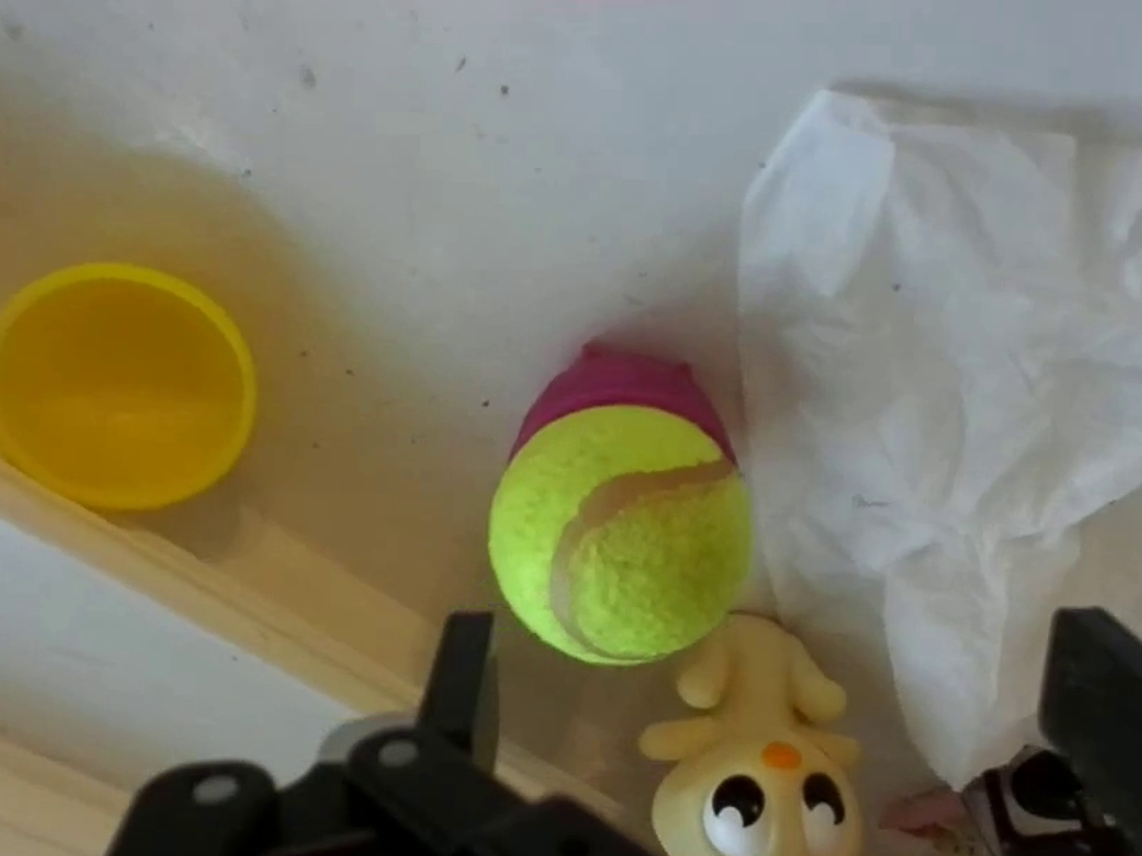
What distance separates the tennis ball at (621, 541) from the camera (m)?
0.220

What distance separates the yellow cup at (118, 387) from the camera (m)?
0.266

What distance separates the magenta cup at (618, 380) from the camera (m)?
0.253

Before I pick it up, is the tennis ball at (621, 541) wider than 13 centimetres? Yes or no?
No

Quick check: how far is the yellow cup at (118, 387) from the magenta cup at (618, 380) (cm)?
12.9

